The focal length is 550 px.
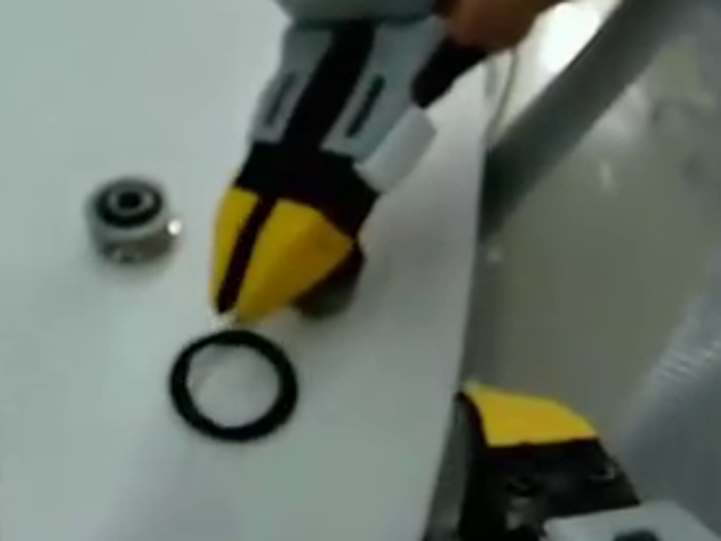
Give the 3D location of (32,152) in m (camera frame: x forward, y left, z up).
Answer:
(0.269, 0.185, 0.063)

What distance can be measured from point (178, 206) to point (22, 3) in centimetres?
31.7

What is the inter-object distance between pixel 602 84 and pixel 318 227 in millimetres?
209

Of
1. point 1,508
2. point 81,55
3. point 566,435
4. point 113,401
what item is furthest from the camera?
point 81,55

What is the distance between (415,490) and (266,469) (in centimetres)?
5.6

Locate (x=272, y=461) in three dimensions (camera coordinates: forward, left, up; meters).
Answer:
(0.198, 0.029, -0.072)

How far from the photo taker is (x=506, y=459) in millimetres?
95

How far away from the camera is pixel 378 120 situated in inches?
7.47

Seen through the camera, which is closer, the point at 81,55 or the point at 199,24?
the point at 81,55

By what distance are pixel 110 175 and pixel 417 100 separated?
0.173 m

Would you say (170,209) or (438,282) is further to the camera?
(438,282)

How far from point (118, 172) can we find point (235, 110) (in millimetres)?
91

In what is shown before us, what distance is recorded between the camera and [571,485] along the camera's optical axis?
0.086 metres

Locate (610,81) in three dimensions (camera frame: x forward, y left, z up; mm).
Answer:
(289, -152, 99)

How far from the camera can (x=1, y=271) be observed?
8.52 inches

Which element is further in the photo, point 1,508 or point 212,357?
point 212,357

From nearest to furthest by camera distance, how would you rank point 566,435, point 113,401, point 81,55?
point 566,435
point 113,401
point 81,55

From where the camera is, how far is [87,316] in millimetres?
215

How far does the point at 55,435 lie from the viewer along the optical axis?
0.590 ft

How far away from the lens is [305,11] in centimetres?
21.2

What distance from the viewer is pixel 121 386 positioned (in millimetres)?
200

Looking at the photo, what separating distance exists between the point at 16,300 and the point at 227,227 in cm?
10.2

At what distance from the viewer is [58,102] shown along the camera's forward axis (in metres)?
0.303
